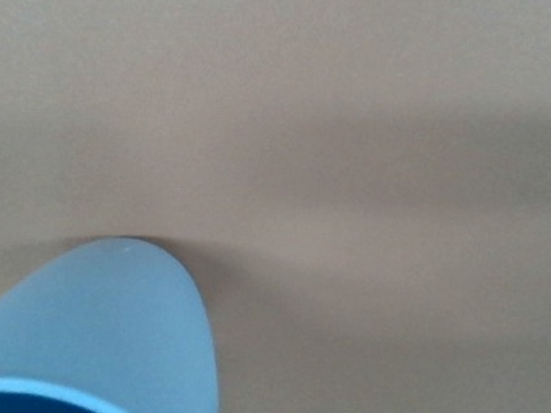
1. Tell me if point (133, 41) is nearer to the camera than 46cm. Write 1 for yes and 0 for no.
1
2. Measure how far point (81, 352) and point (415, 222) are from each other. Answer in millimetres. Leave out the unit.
126
